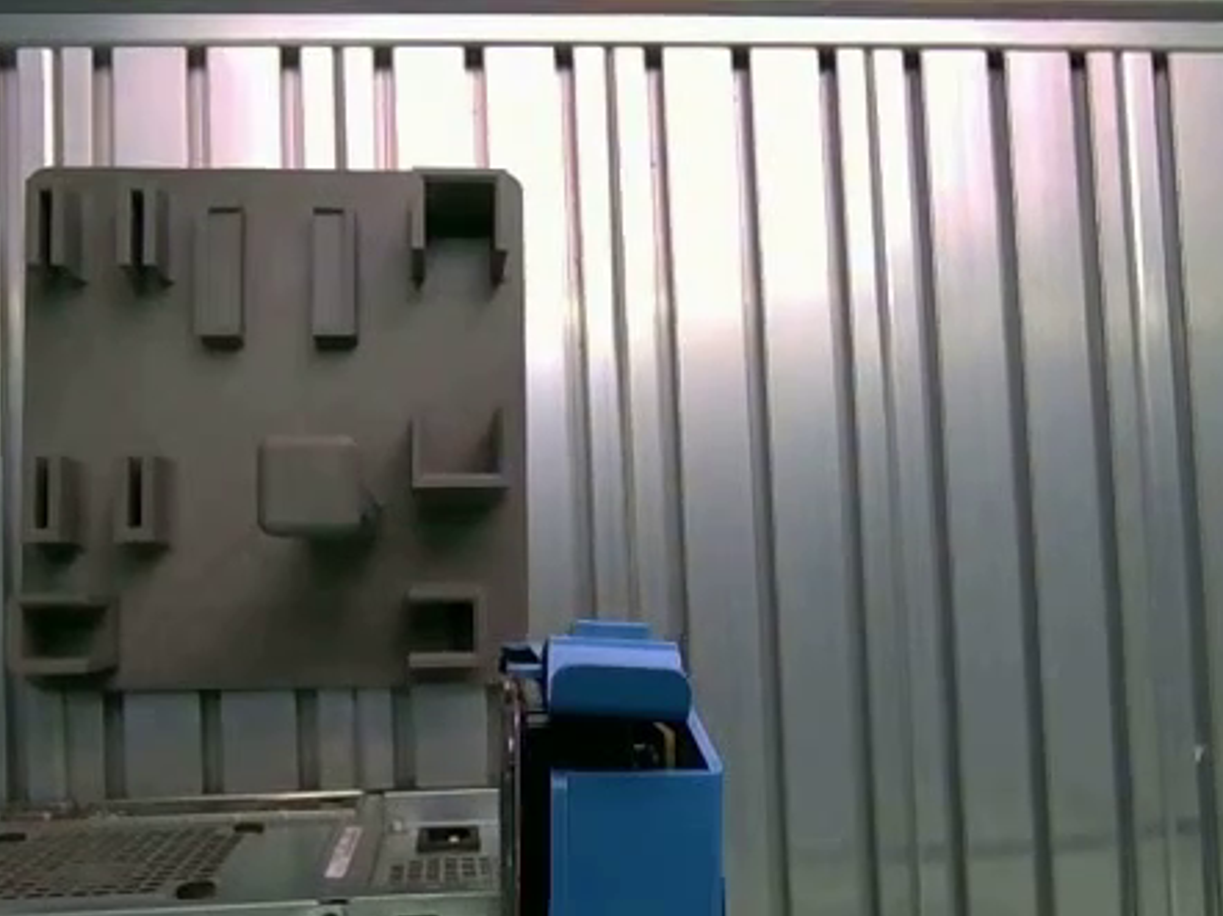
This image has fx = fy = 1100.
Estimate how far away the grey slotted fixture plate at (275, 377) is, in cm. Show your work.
Actual span ≈ 21.4 cm
Edges: (268, 172), (268, 687)
Span in the image = 687 - 172 = 515 px
Depth = focal length * actual span / span in the image = 1100 * 21.4 / 515 = 45.7 cm
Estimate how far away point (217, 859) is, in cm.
33.3
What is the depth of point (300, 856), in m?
0.334
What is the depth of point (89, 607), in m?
0.427
